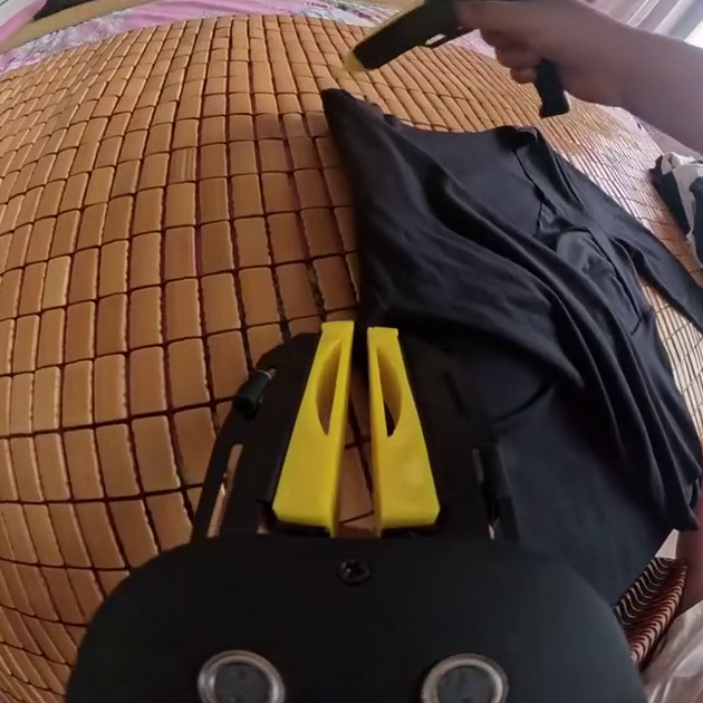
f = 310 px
> Nearer to camera: pixel (132, 406), or pixel (394, 509)? Tell me briefly.
Looking at pixel (132, 406) and pixel (394, 509), the camera sits closer to pixel (394, 509).
> How far away from the viewer does pixel (449, 251) sit (m)? Tell me briefly.
Pixel (449, 251) lies at roughly 0.190 m from the camera.
> Would you say pixel (606, 376) lies more than 0.14 m from where the camera is?
yes
